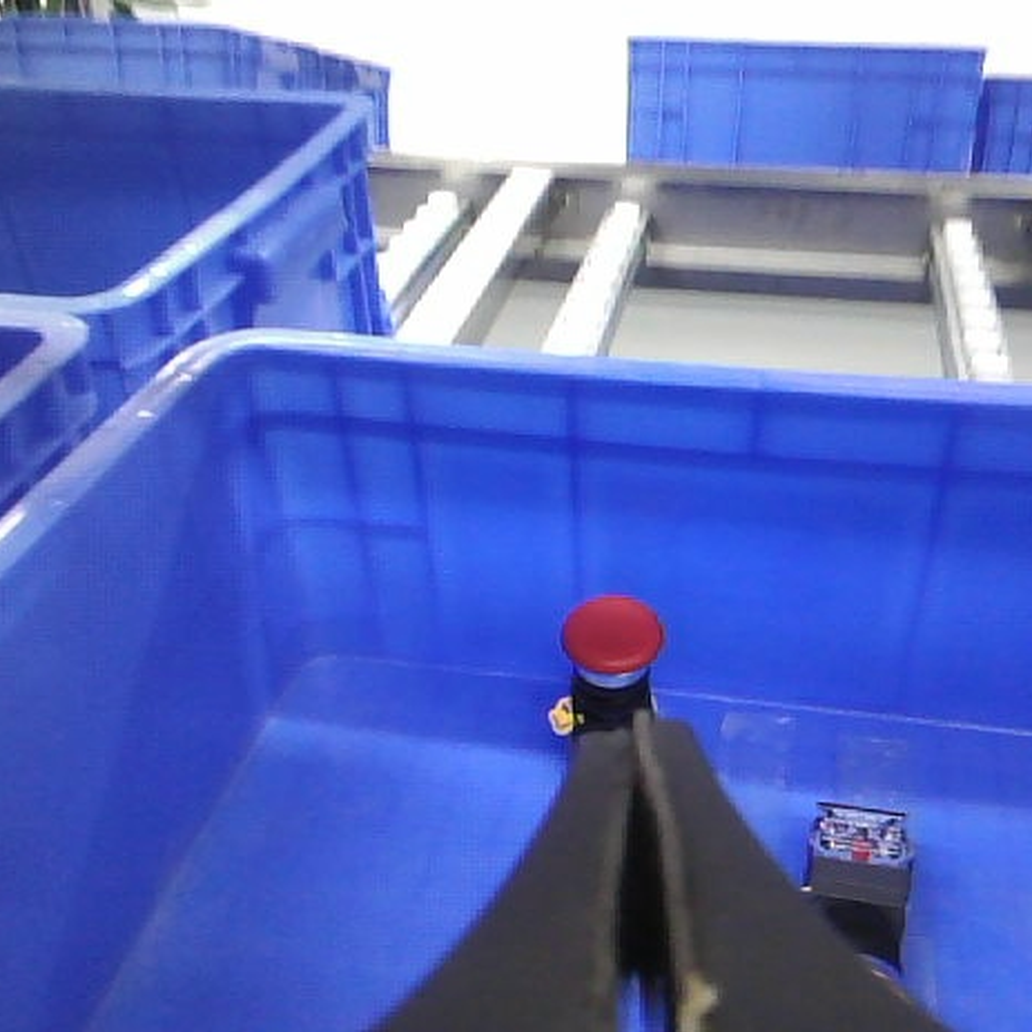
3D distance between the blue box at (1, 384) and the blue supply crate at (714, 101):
928 millimetres
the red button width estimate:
37 millimetres
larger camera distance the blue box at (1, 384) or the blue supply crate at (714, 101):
The blue supply crate
